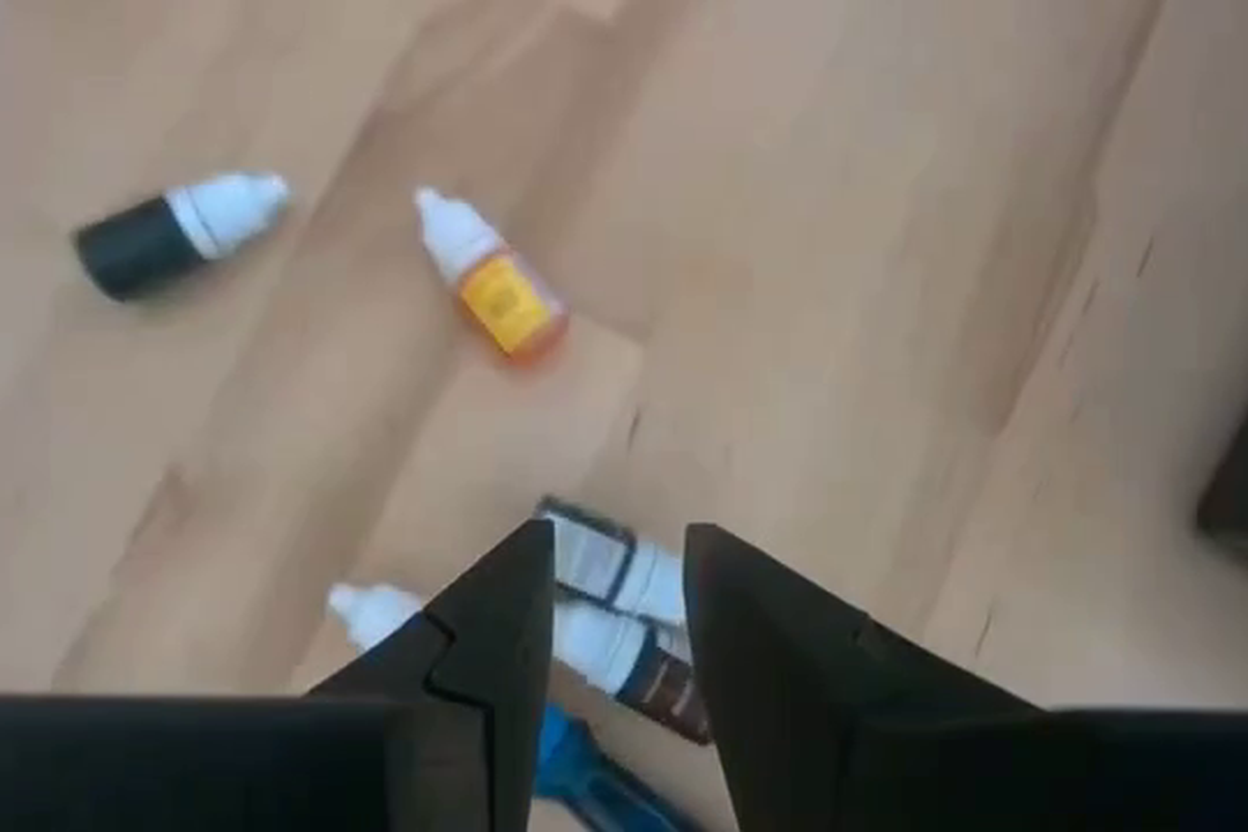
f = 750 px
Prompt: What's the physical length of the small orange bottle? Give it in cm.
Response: 5.0 centimetres

